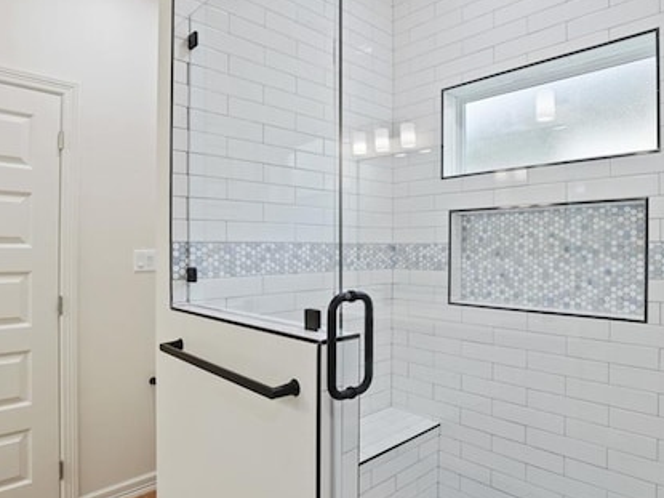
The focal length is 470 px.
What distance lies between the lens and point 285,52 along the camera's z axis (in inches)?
62.5

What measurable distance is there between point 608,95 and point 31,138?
2389 millimetres

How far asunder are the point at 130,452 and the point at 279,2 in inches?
87.8

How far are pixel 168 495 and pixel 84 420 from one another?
100 cm

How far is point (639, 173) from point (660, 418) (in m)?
0.82

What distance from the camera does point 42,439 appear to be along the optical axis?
7.25 feet

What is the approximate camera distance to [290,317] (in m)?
1.19

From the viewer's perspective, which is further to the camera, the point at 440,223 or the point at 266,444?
the point at 440,223

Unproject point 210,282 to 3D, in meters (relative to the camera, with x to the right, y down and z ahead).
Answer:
(-0.39, 0.11, 1.56)

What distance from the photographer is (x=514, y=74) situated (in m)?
1.92

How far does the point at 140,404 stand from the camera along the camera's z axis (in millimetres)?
2509

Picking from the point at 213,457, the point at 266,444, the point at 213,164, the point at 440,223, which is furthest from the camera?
the point at 440,223

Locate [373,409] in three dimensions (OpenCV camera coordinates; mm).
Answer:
(173, 650, 1874)

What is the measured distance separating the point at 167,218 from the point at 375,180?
88cm

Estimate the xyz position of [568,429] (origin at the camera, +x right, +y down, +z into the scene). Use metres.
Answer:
(0.89, 0.68, 1.68)

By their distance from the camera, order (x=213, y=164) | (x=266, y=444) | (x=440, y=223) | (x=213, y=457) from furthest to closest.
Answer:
1. (x=440, y=223)
2. (x=213, y=164)
3. (x=213, y=457)
4. (x=266, y=444)

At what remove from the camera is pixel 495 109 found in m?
2.01

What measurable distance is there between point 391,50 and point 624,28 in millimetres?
990

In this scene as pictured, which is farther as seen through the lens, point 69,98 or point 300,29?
point 69,98

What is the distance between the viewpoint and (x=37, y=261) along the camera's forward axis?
7.22 feet

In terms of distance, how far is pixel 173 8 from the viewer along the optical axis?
5.47ft

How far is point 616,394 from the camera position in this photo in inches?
61.4
